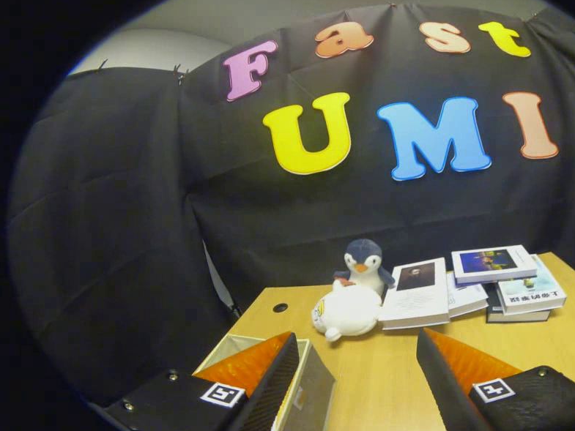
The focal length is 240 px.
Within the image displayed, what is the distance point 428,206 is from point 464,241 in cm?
19.9

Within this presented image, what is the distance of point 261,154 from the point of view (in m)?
0.92

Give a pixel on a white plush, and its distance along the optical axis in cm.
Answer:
(346,311), 50.6 cm

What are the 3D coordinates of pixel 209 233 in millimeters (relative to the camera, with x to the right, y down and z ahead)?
(-374, 84, 1106)

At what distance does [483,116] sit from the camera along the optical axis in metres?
0.54

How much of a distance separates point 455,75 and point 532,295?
832mm

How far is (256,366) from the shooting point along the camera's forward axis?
99 mm

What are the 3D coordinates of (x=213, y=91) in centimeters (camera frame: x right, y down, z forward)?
(-39.2, -66.0, 94.5)

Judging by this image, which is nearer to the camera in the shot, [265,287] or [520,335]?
[520,335]

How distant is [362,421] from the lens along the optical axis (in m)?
0.26

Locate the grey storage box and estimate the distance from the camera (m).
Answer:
[305, 408], 0.257 m

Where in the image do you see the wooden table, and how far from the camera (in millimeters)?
(386, 408), 270 millimeters

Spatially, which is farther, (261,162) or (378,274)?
(261,162)

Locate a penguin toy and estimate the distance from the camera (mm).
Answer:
(364, 262), 587 mm

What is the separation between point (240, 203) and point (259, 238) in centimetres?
18.6

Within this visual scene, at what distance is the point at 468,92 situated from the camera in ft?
1.77

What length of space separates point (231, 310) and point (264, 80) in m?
1.24

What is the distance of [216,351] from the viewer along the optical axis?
39.0cm

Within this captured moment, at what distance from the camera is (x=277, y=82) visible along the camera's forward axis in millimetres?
830

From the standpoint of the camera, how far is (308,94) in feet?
2.60

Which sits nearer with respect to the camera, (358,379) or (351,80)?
(358,379)
